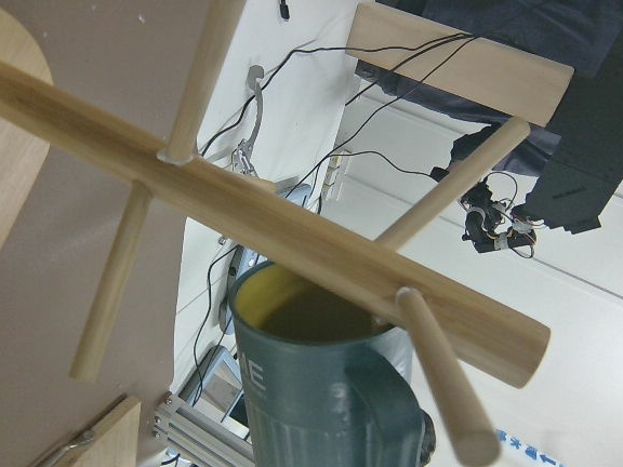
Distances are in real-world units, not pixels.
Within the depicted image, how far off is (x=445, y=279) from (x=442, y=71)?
83.7 cm

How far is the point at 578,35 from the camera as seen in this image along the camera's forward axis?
1142 millimetres

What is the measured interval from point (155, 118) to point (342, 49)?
2.190 ft

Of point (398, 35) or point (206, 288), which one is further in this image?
point (398, 35)

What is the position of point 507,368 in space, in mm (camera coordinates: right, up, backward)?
(66, -45, -169)

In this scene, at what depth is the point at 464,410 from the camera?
0.358ft

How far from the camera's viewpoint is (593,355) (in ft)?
7.810

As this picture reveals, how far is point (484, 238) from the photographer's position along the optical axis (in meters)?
1.072

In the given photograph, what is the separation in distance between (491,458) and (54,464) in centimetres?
50.1

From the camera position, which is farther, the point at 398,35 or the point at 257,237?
the point at 398,35

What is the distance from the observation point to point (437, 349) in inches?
5.37

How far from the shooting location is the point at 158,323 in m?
0.557

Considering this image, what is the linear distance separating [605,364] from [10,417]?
259.7 centimetres

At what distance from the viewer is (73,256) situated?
38.6 centimetres

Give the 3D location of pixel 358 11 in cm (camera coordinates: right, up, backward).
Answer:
(9.0, 42.7, -97.2)

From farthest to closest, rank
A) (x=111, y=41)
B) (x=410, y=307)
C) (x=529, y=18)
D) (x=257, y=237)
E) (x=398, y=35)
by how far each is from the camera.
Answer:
(x=529, y=18) > (x=398, y=35) > (x=111, y=41) > (x=257, y=237) > (x=410, y=307)

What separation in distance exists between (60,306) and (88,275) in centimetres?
3.3

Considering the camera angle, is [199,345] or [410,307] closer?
[410,307]

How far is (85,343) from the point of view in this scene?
188 millimetres

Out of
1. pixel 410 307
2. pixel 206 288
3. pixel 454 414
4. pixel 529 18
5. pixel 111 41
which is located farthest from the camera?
pixel 529 18

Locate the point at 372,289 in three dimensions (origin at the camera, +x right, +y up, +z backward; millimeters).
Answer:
(22, -20, -181)

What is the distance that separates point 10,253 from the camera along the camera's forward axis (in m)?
0.327

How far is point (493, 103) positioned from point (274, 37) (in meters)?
0.428
